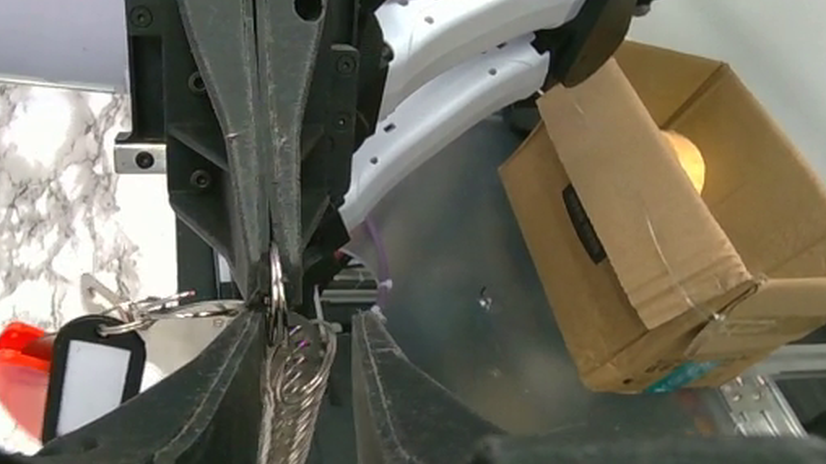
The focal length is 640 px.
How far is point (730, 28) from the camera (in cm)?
198.0
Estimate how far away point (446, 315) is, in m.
0.612
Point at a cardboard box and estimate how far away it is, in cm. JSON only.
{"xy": [675, 285], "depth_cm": 48.6}
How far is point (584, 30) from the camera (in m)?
0.429
